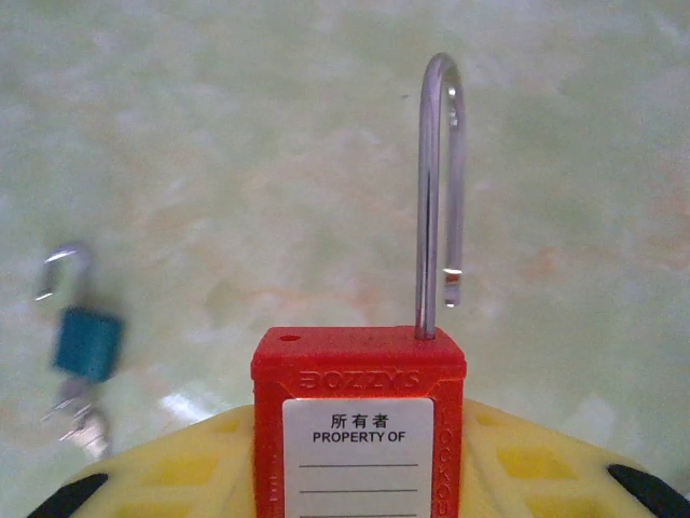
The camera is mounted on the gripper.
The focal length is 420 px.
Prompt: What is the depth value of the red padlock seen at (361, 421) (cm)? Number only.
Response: 7

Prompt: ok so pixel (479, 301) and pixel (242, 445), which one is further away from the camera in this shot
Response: pixel (479, 301)

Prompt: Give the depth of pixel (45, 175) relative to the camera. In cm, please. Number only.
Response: 18

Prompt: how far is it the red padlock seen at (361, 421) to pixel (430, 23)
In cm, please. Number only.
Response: 14

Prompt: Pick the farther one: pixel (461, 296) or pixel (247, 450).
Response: pixel (461, 296)

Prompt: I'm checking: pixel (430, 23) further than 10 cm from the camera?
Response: Yes.

